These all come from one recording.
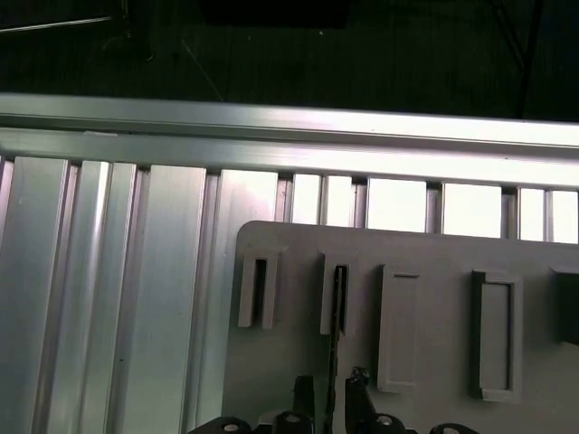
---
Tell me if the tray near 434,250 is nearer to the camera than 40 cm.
Yes
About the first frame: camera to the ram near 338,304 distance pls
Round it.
16 cm
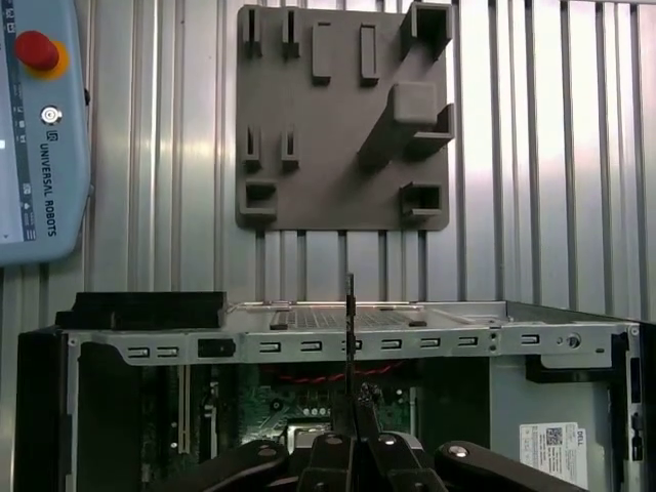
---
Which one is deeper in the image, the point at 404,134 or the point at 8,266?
The point at 8,266
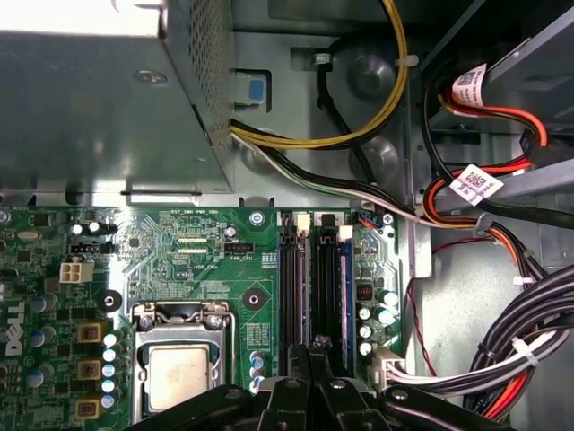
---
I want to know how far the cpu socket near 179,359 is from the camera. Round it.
18 cm
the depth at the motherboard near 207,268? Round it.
19 cm
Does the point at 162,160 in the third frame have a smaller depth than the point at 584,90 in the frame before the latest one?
Yes
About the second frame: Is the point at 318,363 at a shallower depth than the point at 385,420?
Yes
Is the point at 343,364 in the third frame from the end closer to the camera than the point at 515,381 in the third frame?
No
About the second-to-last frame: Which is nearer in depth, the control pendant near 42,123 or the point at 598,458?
The point at 598,458
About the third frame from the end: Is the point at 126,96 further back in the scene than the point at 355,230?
Yes
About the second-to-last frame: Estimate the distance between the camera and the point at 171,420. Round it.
35 cm
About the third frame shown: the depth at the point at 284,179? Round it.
21 cm
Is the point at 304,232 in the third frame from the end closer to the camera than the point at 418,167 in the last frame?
Yes
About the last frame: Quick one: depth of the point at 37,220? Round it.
18 cm
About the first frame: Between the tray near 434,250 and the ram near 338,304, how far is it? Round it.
6 cm
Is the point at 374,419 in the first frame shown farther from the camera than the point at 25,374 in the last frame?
No
